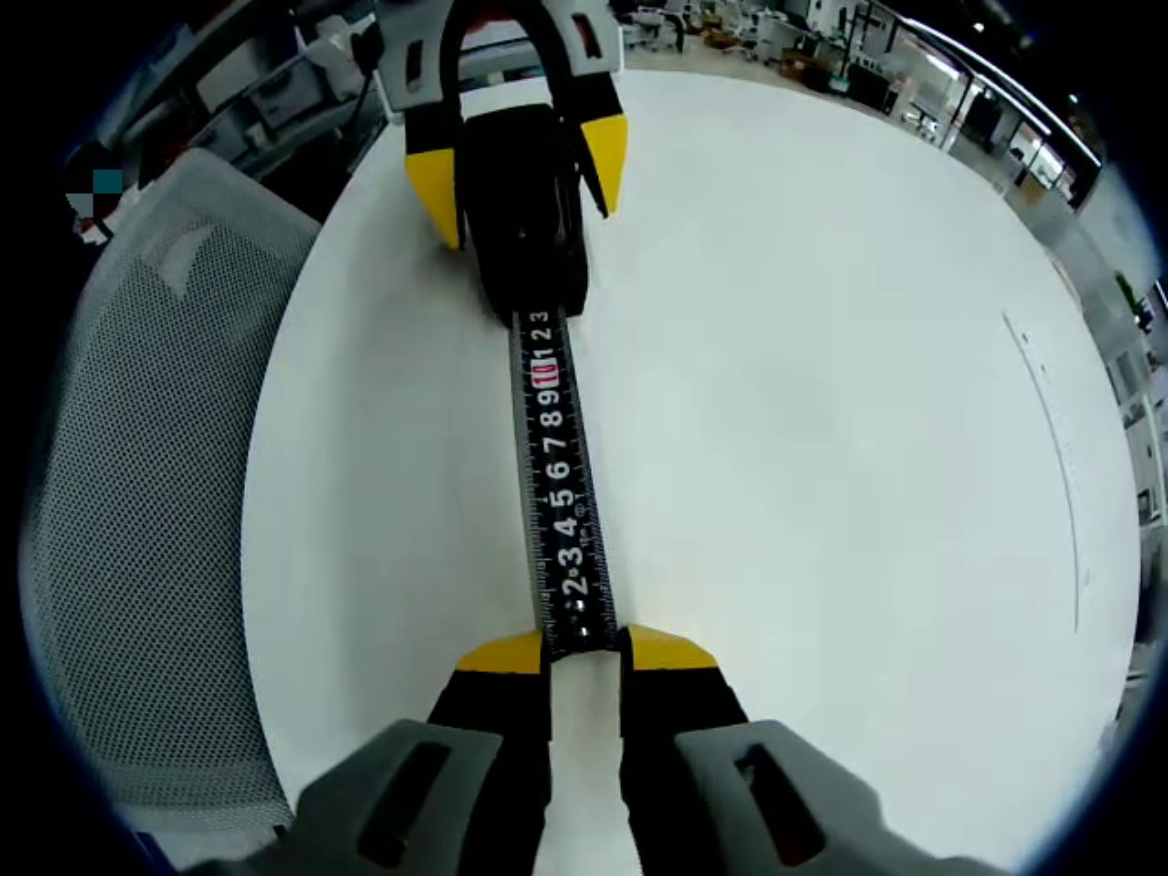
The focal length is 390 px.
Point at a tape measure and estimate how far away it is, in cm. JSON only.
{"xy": [566, 539], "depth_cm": 12.1}
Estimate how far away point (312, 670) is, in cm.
12.1
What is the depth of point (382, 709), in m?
0.117
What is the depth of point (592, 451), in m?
0.149
